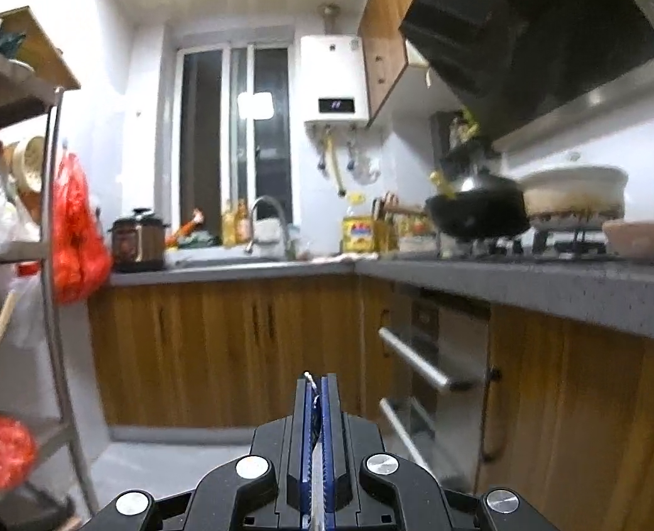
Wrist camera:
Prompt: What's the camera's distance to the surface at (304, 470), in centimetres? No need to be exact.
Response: 8 centimetres

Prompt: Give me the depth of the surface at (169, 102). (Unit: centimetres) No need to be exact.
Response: 211 centimetres

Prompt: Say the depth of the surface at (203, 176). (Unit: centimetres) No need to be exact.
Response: 220 centimetres

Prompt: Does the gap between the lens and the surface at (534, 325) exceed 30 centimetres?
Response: Yes

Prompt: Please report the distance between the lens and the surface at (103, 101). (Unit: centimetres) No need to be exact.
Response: 163 centimetres

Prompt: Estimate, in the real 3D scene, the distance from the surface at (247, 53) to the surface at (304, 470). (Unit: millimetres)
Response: 2627 millimetres

